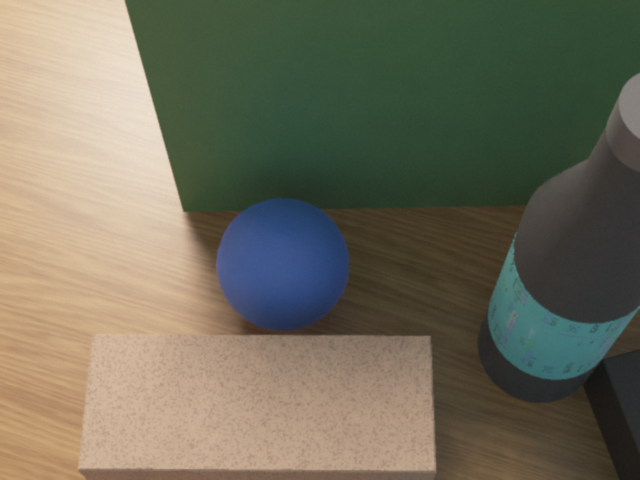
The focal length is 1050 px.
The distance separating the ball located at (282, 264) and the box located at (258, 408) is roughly 7.1 cm.
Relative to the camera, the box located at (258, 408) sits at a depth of 46.3 cm.
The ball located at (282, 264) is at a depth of 49.4 cm.
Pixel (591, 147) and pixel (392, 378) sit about 15.8 cm from each other.
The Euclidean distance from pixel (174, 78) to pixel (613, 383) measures 24.6 cm.
